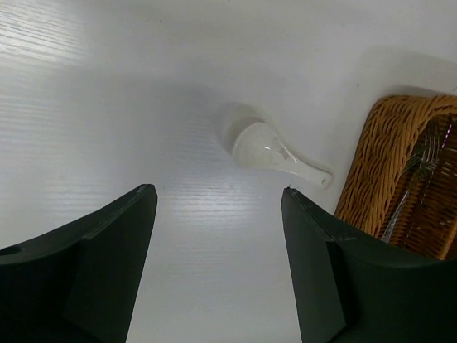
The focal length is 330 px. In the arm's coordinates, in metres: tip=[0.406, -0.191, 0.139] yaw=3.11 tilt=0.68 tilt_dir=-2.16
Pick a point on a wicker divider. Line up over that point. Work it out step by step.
Wicker divider: pixel (425, 230)
Spot straight below the gripper: (161, 132)
Gap right in the picture ≈ 0.295 m
Gap up in the picture ≈ -0.138 m
Picture right, in the arm's axes = (cos(yaw), sin(yaw)) = (cos(3.11), sin(3.11)) = (-1.000, 0.032)
Picture up, in the arm's axes = (-sin(yaw), cos(yaw)) = (-0.032, -1.000)
Move = gap right · picture right + gap up · picture up = 0.295 · (-1.000, 0.032) + (-0.138) · (-0.032, -1.000) = (-0.291, 0.147) m
Target = tip + move = (0.406, -0.191) + (-0.291, 0.147) = (0.115, -0.044) m
Length of the move = √((-0.291)² + 0.147²) = 0.326 m
Lined up already (within 0.02 m)? 0.326 ≥ 0.02, so no
